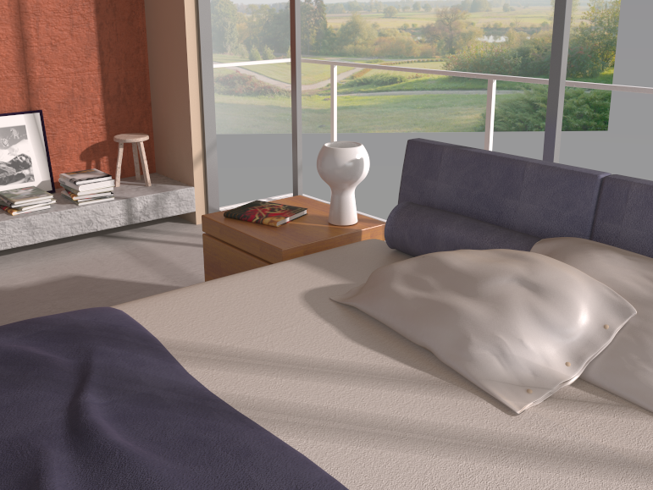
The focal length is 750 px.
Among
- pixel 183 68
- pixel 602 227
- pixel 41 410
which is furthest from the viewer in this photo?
pixel 183 68

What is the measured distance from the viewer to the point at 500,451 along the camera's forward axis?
1632 mm

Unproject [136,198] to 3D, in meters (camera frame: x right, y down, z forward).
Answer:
(-1.24, -0.30, 4.83)

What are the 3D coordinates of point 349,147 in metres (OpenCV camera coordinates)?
(0.10, -0.42, 3.23)

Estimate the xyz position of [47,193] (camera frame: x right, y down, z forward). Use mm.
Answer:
(-1738, -321, 4590)

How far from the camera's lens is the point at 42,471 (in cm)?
144

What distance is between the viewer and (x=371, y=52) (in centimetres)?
2122

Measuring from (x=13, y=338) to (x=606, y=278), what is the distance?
1635 millimetres

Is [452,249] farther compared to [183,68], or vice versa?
[183,68]

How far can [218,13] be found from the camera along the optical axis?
20.9 metres

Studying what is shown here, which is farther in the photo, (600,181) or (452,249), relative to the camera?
(452,249)

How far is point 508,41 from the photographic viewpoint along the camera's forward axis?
21.1 m

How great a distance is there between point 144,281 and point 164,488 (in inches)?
111

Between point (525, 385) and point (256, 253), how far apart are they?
146 centimetres

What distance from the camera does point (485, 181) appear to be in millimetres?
2683

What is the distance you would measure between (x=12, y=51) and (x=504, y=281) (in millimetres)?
3833

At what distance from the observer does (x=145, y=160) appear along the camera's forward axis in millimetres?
5072

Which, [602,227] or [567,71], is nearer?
[602,227]

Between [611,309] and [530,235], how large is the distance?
556mm

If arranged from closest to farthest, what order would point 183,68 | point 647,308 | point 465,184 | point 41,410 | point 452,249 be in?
point 41,410 < point 647,308 < point 452,249 < point 465,184 < point 183,68

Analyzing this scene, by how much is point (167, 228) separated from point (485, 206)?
2926mm

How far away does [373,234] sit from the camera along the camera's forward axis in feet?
10.5

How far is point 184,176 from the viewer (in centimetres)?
517
